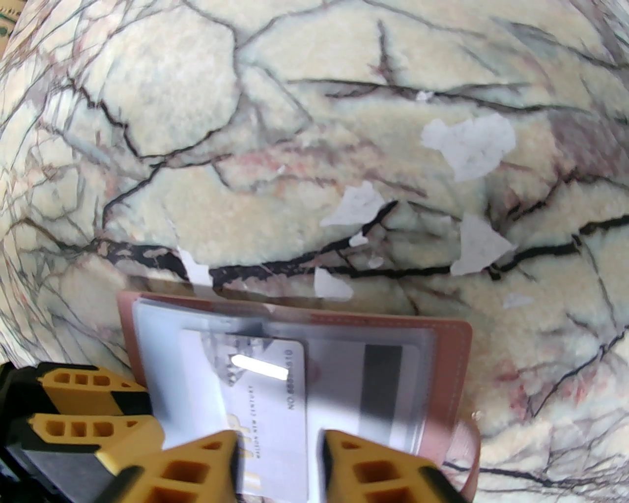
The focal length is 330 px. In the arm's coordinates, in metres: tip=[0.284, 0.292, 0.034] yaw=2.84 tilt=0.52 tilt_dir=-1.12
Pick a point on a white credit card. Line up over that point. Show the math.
White credit card: at (265, 407)
Going straight down, the gripper lands at: (320, 378)
Gap right in the picture ≈ -0.023 m
Gap up in the picture ≈ -0.018 m
Picture right, in the arm's axes = (cos(yaw), sin(yaw)) = (cos(2.84), sin(2.84)) = (-0.955, 0.297)
Picture up, in the arm's axes = (-sin(yaw), cos(yaw)) = (-0.297, -0.955)
Move = gap right * picture right + gap up * picture up = -0.023 * (-0.955, 0.297) + (-0.018) * (-0.297, -0.955) = (0.027, 0.010) m
New position = tip + move = (0.284, 0.292) + (0.027, 0.010) = (0.311, 0.302) m
Length of the move = sqrt(0.027^2 + 0.010^2) = 0.029 m
Already lined up (within 0.02 m)? 0.029 >= 0.02, so no
